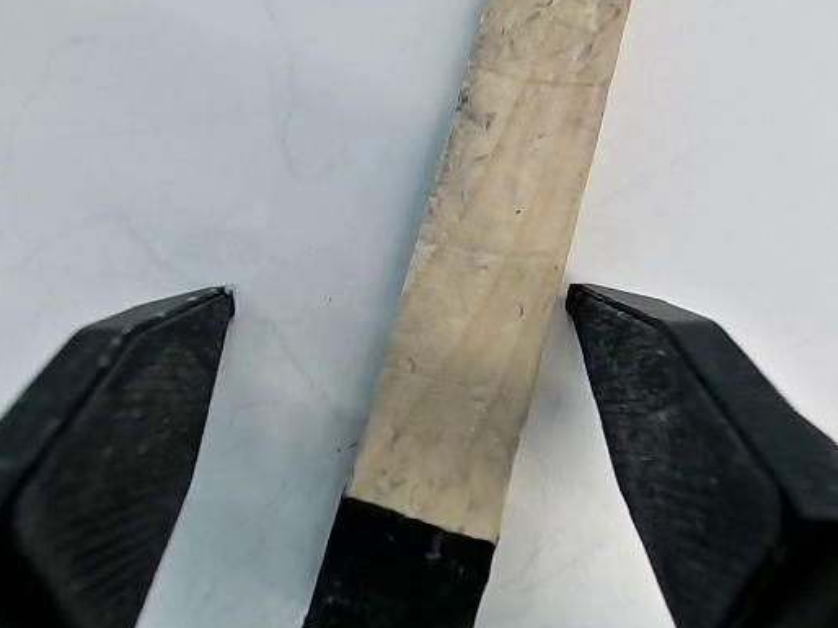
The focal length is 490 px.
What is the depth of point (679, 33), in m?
0.110
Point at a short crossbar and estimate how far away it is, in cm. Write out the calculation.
Position in the image: (516, 203)
Edge pixels: (409, 264), (556, 303)
Size in the image = √((556 - 409)² + (303 - 264)²) = 152 px
Real size ≈ 2.8 cm
Distance from the camera = focal length × real size / size in the image = 490 × 2.8 / 152 = 9.0 cm
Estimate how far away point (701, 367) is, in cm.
6.2
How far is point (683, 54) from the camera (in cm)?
11.0
